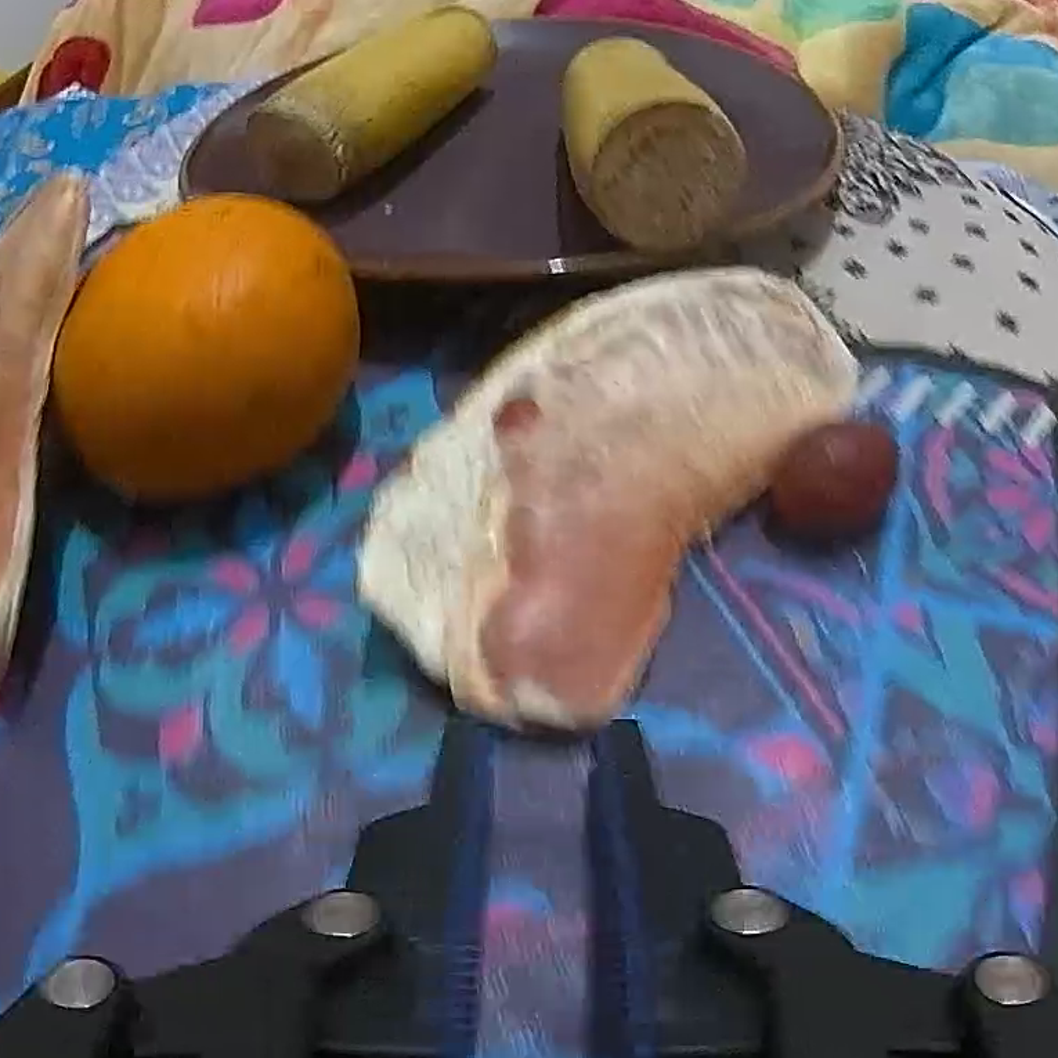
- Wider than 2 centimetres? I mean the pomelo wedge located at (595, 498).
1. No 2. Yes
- 2.
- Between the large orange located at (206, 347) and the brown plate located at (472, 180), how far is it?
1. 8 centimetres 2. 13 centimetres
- 2.
